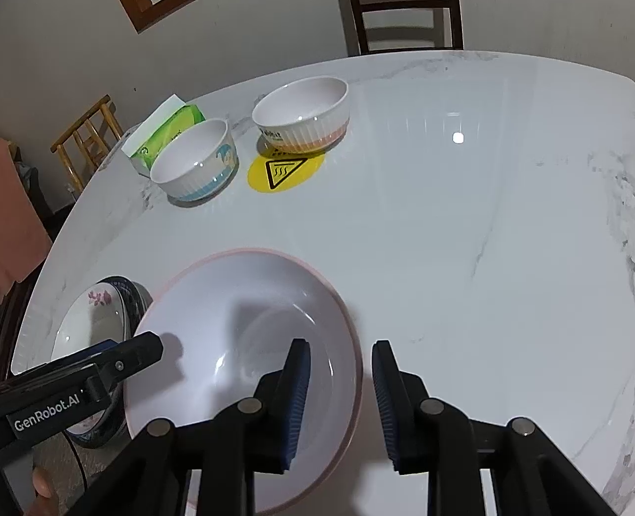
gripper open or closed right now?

Open

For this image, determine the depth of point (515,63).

37.1 cm

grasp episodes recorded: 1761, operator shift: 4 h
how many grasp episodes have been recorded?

1761 grasp episodes have been recorded.

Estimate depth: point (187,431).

6.9 cm

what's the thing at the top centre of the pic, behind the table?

A dark wooden chair

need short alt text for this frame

Gripper over a white marbled table with bowls

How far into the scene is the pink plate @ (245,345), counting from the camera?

21.5 cm

